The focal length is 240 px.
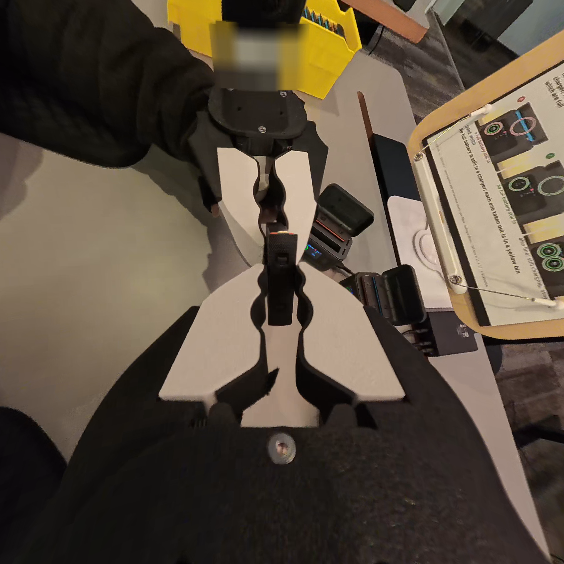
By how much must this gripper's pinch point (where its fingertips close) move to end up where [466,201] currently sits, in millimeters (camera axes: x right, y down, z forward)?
(244, -99, 169)

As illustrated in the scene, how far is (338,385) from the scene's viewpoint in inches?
2.57

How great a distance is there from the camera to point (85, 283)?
242 millimetres

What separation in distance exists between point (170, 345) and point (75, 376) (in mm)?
218

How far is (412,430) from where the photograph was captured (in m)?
0.056

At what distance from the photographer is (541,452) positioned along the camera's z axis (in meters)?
1.406

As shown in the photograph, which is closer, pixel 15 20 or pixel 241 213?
pixel 241 213

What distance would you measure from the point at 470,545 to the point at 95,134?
1.301 ft

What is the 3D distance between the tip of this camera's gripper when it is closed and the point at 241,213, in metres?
0.045

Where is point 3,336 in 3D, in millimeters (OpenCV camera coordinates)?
(-245, 48, 208)

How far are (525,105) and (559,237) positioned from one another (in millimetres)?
171

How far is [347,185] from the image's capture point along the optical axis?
0.434 m

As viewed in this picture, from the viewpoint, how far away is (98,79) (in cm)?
22.4

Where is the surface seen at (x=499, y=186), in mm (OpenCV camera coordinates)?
(270, -119, 294)

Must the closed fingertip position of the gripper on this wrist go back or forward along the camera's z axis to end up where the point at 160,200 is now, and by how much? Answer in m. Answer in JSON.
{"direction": "forward", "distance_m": 0.152}

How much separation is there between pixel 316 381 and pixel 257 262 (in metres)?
0.096

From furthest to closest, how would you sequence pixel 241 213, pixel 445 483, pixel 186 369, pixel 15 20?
pixel 15 20 → pixel 241 213 → pixel 186 369 → pixel 445 483

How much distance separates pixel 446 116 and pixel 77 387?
562 mm

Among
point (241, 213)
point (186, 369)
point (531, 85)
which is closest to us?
point (186, 369)

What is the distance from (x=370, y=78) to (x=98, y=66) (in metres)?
0.607

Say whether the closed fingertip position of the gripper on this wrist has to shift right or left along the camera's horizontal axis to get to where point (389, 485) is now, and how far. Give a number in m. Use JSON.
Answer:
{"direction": "right", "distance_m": 0.020}

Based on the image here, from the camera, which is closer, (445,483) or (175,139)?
(445,483)

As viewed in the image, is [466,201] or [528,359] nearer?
[466,201]

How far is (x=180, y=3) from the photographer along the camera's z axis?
0.331 meters

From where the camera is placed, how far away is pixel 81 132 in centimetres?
26.5

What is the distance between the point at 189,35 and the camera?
36.9cm

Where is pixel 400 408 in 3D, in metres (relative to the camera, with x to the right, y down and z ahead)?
(0.030, 0.032, 0.060)
